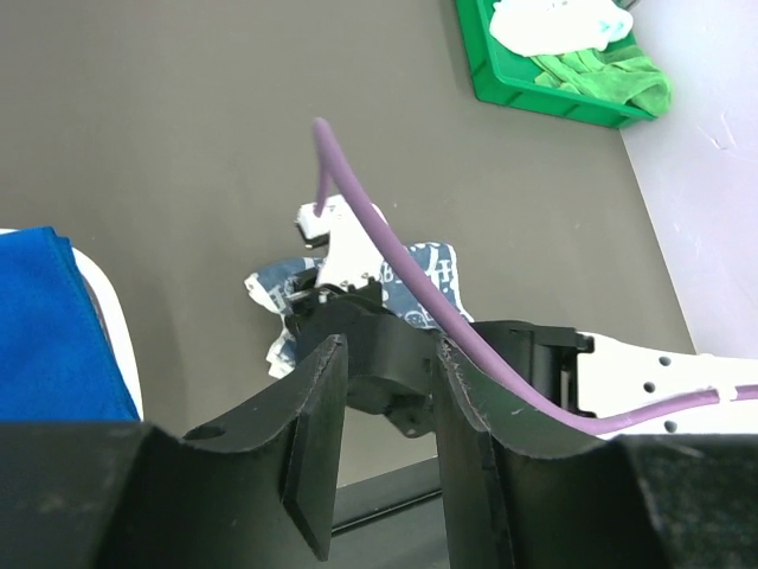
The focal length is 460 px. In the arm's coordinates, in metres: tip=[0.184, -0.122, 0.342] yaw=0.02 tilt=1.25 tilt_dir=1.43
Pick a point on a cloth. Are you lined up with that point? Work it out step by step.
Cloth: pixel (59, 370)
Spot straight below the gripper: (233, 413)
Error right in the image ~ -0.130 m
Error up in the image ~ 0.018 m
Image right, in the arm's axes = (cos(yaw), sin(yaw)) = (cos(0.02), sin(0.02)) = (1.000, 0.020)
Image up, in the arm's axes = (-sin(yaw), cos(yaw)) = (-0.020, 1.000)
Move = error right * image right + error up * image up = -0.130 * (1.000, 0.020) + 0.018 * (-0.020, 1.000) = (-0.130, 0.015) m
Goal = tip + move = (0.184, -0.122) + (-0.130, 0.015) = (0.054, -0.107) m
Distance to move = sqrt((-0.130)**2 + 0.015**2) = 0.131 m
Lined up (within 0.02 m)? 0.131 >= 0.02, so no
